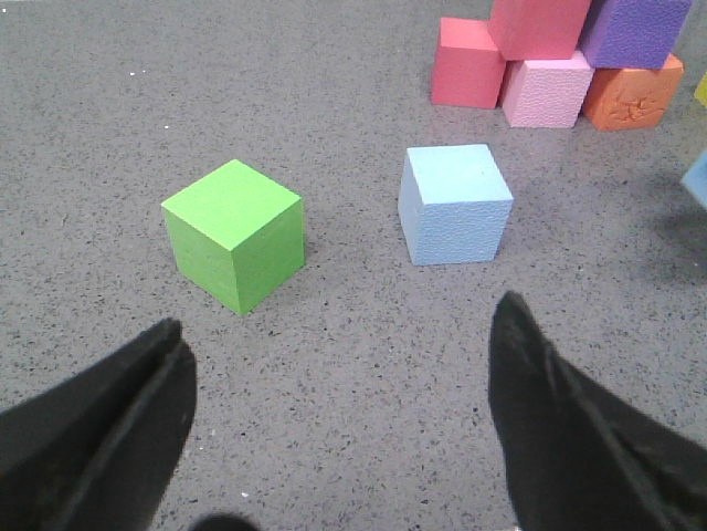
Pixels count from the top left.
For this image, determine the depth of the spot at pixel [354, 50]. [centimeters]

60.3 centimeters

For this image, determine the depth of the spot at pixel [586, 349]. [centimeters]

33.7 centimeters

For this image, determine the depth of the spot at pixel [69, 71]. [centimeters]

54.4 centimeters

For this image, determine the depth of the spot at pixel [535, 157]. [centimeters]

47.5 centimeters

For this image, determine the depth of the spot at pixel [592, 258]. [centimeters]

39.2 centimeters

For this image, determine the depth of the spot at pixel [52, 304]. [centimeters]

34.5 centimeters

